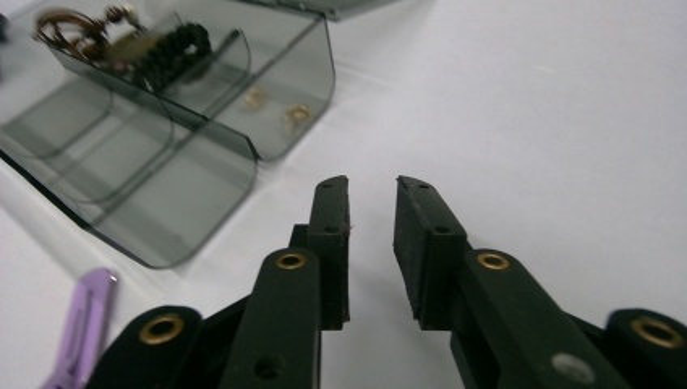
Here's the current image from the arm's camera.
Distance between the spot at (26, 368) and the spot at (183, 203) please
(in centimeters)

approximately 8.4 cm

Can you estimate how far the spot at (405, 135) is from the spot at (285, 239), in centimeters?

approximately 7.3 cm

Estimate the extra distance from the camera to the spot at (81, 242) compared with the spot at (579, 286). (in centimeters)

approximately 4.1 cm

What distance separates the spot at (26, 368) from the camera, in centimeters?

approximately 12.9 cm

